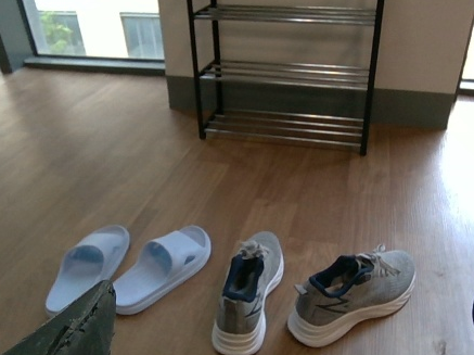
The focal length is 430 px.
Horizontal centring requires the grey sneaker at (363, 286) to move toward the left.
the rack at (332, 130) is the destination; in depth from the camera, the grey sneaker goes farther
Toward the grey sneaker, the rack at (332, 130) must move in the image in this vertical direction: down.
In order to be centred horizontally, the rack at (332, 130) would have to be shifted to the left.
